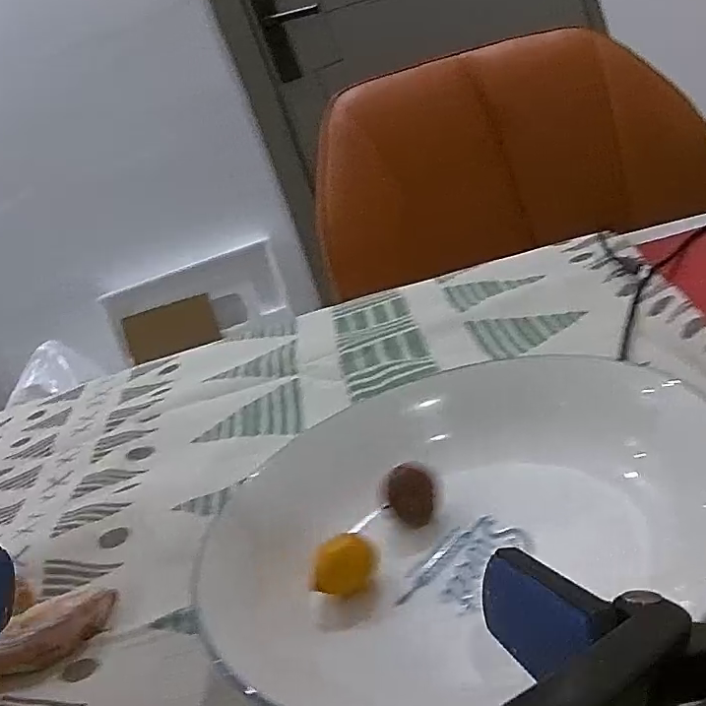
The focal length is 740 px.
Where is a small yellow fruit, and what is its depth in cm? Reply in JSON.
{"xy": [347, 562], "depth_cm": 26.4}
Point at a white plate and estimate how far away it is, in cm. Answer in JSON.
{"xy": [625, 482], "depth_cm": 25.6}
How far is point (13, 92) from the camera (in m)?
1.689
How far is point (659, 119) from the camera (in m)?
0.680
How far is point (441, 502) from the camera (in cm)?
30.2
